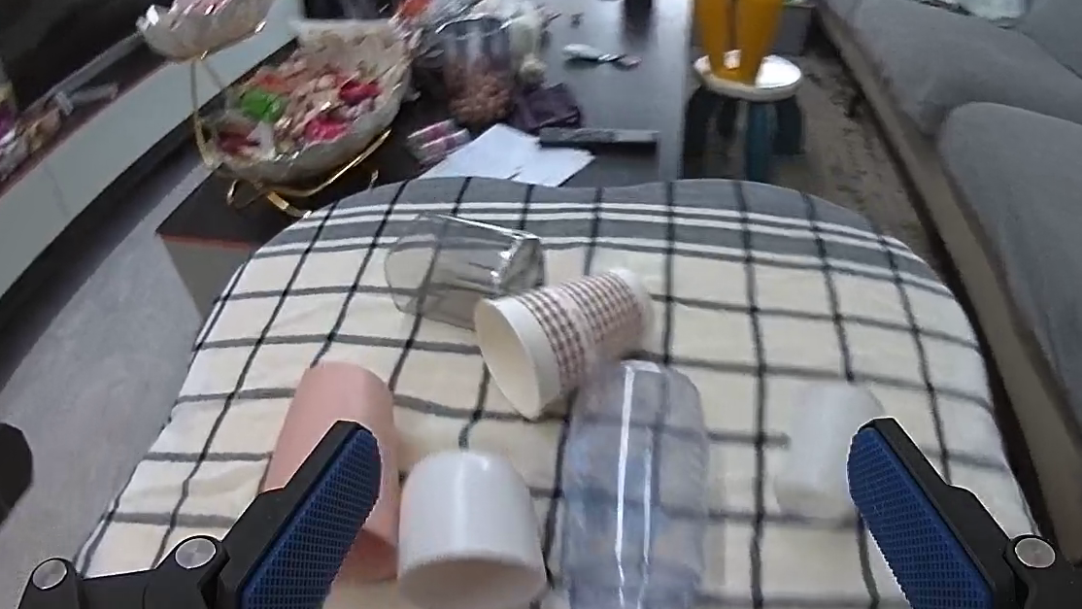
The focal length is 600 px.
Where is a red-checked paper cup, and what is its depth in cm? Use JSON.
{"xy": [543, 338], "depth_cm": 31.8}
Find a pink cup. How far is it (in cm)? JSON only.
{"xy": [332, 390], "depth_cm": 28.7}
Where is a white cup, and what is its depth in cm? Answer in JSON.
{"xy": [472, 558], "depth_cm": 21.8}
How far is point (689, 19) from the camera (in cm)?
124.6
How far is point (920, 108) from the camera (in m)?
1.070
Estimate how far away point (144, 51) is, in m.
1.447
